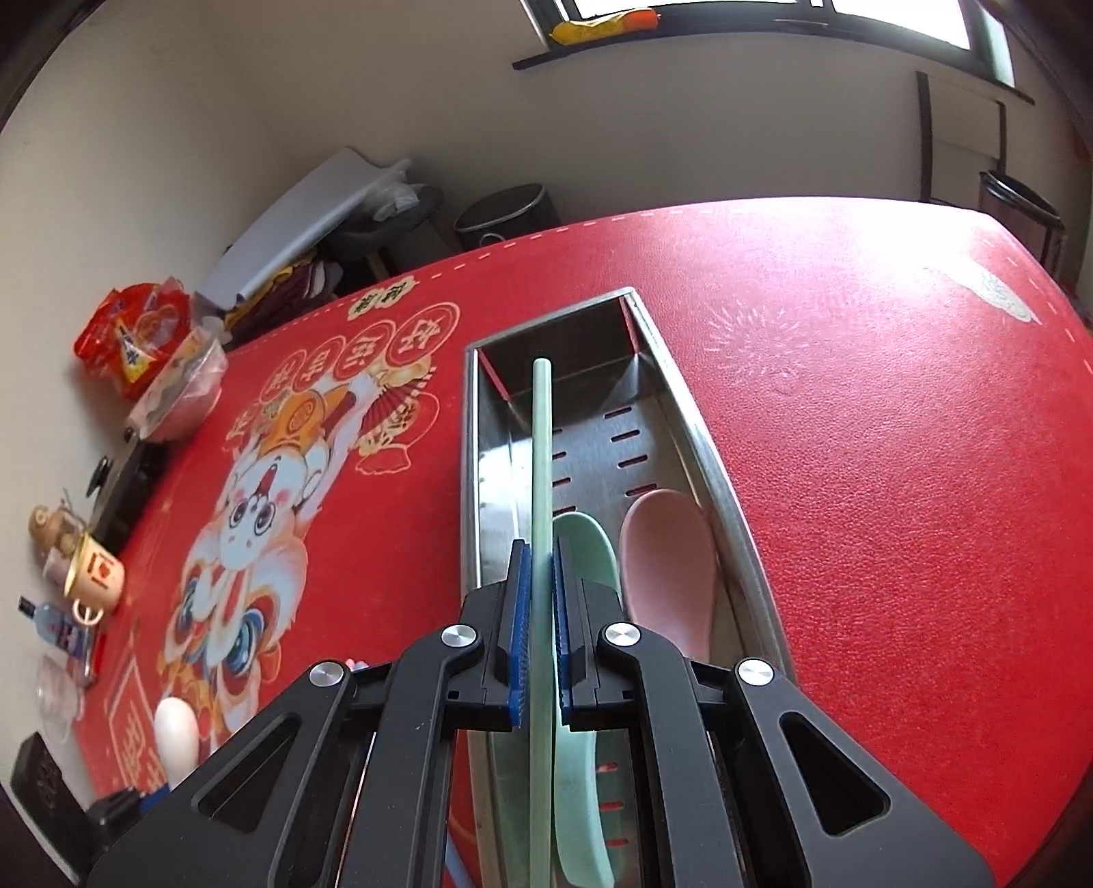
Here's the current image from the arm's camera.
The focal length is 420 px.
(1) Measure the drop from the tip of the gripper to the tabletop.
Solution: 1.7 inches
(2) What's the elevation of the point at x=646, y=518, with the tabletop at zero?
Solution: 0.9 inches
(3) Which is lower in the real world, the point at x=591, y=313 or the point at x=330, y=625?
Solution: the point at x=330, y=625
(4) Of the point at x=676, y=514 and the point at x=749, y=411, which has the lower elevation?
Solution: the point at x=749, y=411
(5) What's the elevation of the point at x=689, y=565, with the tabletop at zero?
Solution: 0.6 inches
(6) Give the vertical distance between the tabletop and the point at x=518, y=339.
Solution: 1.4 inches
